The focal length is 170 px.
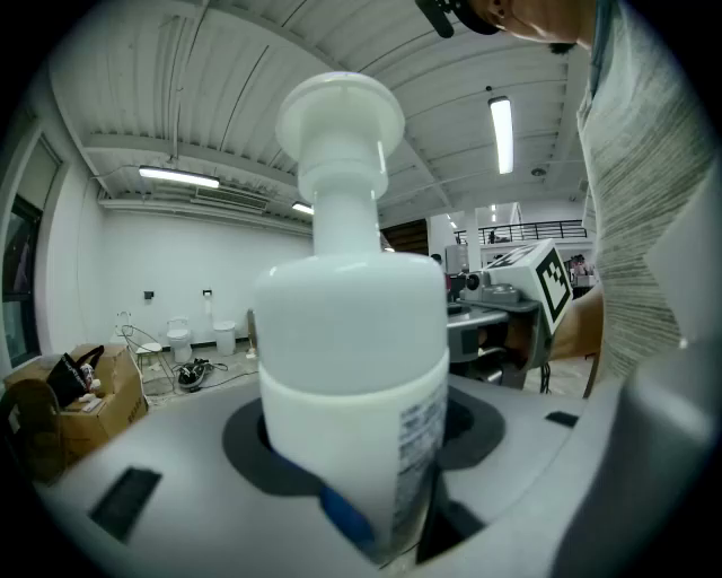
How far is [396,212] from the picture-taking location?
11.796ft

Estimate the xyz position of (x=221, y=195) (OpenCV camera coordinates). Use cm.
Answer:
(-229.0, -151.4, 212.6)

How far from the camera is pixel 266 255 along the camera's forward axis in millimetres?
3415

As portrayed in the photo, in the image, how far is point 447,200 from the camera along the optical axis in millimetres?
2688

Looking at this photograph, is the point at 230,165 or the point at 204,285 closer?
the point at 230,165

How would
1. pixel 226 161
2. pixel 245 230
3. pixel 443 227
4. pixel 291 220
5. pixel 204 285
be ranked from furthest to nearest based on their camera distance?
pixel 443 227
pixel 291 220
pixel 245 230
pixel 204 285
pixel 226 161

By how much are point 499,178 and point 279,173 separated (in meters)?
3.46

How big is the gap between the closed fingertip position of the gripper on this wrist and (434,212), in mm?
3731

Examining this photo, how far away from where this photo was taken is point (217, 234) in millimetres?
2631

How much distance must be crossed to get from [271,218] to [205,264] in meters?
1.56

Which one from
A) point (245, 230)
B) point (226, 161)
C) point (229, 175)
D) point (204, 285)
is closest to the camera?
point (226, 161)

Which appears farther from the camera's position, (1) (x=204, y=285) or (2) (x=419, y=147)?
(1) (x=204, y=285)

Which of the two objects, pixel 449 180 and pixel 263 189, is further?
pixel 263 189

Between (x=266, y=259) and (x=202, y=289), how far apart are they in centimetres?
143.9

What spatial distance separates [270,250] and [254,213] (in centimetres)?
87.8

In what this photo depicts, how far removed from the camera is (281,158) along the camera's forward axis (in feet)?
6.04

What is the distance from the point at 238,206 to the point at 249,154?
1.18 m

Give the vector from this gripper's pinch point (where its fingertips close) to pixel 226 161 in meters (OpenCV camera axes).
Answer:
(-1.688, -1.622, 1.379)

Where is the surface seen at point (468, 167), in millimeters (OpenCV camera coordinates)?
(1575, -1776, 1957)

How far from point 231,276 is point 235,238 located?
0.76m

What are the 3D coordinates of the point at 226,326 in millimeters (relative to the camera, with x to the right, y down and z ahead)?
(-2250, 644, 2368)

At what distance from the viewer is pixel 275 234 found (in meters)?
3.56

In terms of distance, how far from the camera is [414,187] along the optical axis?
2451mm

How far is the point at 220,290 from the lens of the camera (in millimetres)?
2713

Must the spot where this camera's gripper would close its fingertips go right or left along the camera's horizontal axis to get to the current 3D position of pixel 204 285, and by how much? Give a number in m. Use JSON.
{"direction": "left", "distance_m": 2.893}

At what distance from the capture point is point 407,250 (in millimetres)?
4528
